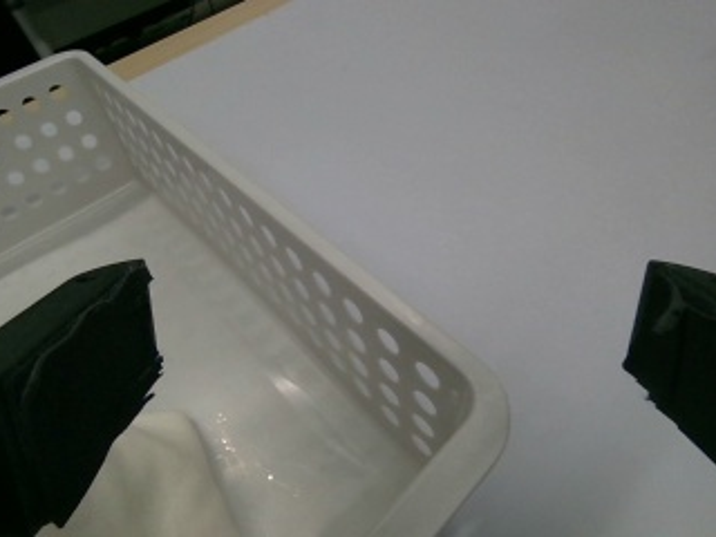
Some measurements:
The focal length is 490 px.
<question>Hey, which is nearer the camera, point 218,372 or point 412,151?</question>
<answer>Point 218,372.</answer>
<question>How far is point 388,441 from where the picture was taken?</question>
<answer>Approx. 188mm.</answer>
<question>Compute the depth of point 620,441 in camera coordinates.</question>
<answer>Approx. 179mm.</answer>
<question>Work out how far point 513,77 is from the camera's viewpoint.</question>
<answer>Approx. 336mm.</answer>
